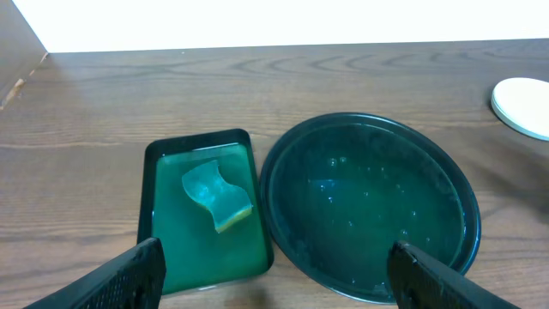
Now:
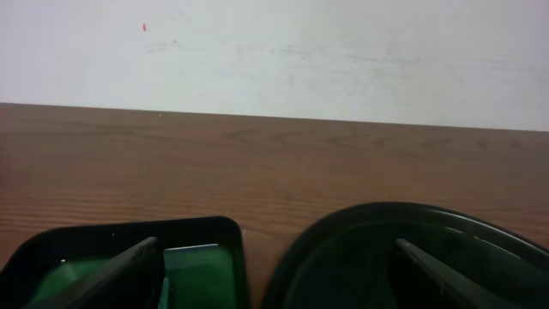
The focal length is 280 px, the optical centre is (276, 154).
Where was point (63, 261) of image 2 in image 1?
[163, 155]
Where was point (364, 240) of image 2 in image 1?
[320, 136]
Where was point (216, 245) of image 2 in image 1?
[237, 143]
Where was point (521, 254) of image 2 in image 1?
[412, 140]
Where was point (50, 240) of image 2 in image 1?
[156, 146]
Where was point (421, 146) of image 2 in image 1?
[382, 63]
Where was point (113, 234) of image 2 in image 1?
[184, 141]
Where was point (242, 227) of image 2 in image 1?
[250, 133]
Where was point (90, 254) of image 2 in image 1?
[174, 151]
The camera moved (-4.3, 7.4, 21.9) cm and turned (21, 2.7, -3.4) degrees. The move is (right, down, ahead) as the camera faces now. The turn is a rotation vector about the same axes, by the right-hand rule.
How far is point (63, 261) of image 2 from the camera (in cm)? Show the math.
Same point in image 1: (163, 155)
Lens distortion: small
Corrected for the turn = (163, 155) rotated by (-21, -2.7, 3.4) degrees = (136, 256)
Disparity in x = 136 - 63 = 73 px
Pixels from centre = 136 - 276 = -140 px
Depth = (focal length × move right - pixels from centre × move ahead) / disparity = (280 × (-4.3) - (-140) × 21.9) / 73 = (-1204 - (-3066)) / 73 = 1862 / 73 = 25.5 cm
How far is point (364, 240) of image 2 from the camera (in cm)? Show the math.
Same point in image 1: (320, 136)
Lens distortion: small
Corrected for the turn = (320, 136) rotated by (-21, -2.7, 3.4) degrees = (306, 243)
Disparity in x = 306 - 364 = -58 px
Pixels from centre = 306 - 276 = 30 px
Depth = (focal length × move right - pixels from centre × move ahead) / disparity = (280 × (-4.3) - 30 × 21.9) / (-58) = (-1204 - 657) / (-58) = -1861 / (-58) = 32.1 cm
